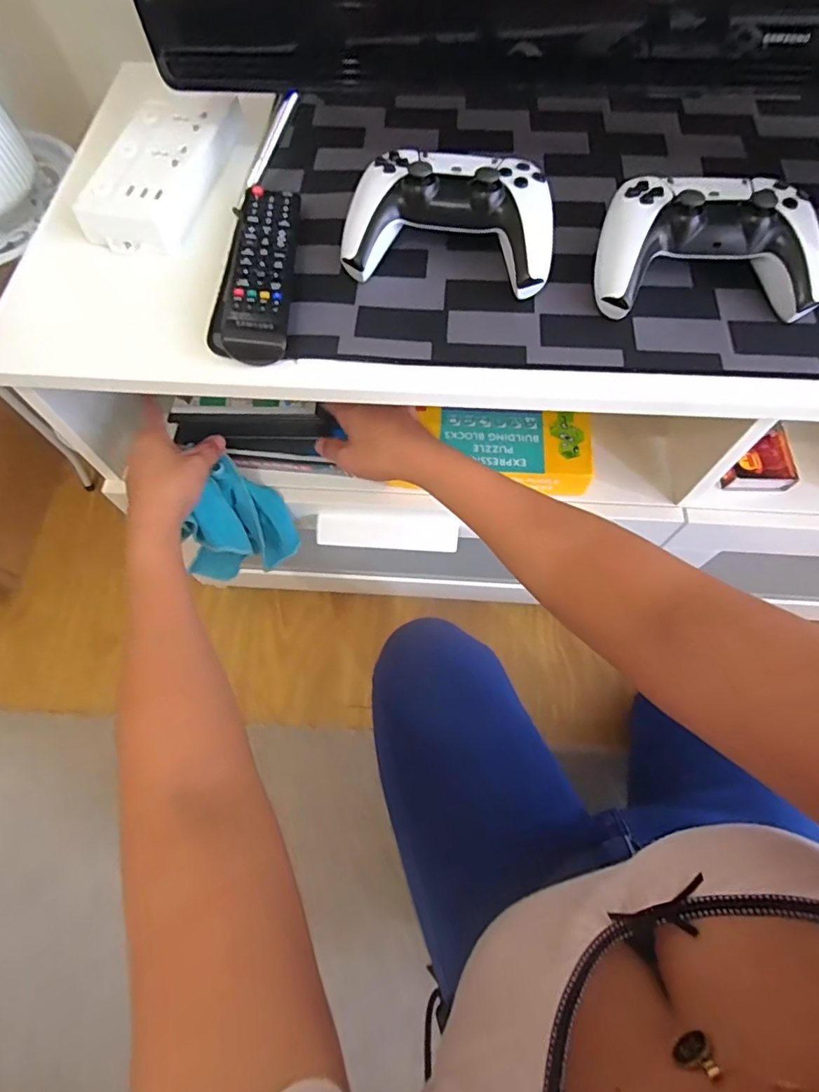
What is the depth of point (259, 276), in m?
0.39
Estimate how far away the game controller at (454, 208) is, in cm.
40.0
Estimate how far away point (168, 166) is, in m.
0.43
